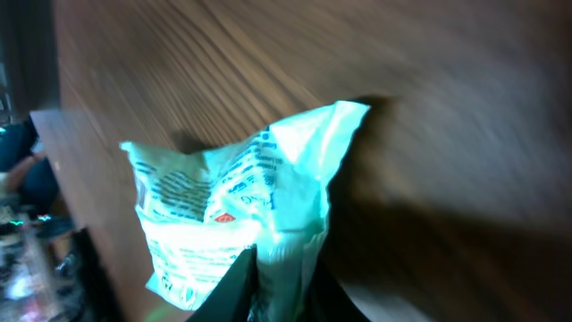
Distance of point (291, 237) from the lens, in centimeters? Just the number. 7
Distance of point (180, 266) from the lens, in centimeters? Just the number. 13
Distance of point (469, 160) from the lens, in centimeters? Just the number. 7
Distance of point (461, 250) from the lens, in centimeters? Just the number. 7
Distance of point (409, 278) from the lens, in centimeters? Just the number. 8
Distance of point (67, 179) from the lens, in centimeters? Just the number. 38
